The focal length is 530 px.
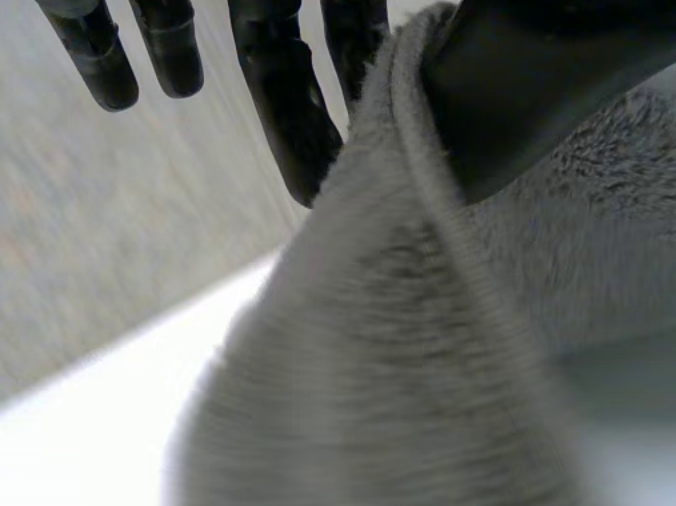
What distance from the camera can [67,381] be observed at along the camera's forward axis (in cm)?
58.3

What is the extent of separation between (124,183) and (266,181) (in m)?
0.17

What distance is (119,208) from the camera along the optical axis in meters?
0.62

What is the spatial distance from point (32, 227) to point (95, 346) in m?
0.16

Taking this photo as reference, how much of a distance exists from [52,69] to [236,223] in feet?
0.88

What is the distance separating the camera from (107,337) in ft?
2.08

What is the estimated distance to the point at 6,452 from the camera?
18.69 inches

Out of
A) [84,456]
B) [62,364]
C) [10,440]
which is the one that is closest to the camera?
[84,456]

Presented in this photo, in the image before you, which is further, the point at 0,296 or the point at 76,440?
the point at 0,296

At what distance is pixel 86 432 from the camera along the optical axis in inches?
17.30

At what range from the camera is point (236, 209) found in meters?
0.68

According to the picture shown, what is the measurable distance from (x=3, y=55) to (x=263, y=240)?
0.35m

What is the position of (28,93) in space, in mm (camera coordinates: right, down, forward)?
(-336, -174, 562)

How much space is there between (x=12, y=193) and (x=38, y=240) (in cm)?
5.7

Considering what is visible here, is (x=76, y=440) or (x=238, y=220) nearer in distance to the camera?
(x=76, y=440)

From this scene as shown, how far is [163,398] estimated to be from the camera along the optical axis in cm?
43.3

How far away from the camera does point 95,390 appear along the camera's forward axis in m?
0.52

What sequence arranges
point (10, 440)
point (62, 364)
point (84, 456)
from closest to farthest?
point (84, 456), point (10, 440), point (62, 364)

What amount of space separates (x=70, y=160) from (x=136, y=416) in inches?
12.62

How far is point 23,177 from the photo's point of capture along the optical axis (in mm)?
572

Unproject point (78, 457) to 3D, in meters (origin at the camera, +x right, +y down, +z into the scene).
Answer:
(-0.200, 0.158, 0.403)

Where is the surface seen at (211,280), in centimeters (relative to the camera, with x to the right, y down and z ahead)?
(-16.3, 3.5, 67.5)
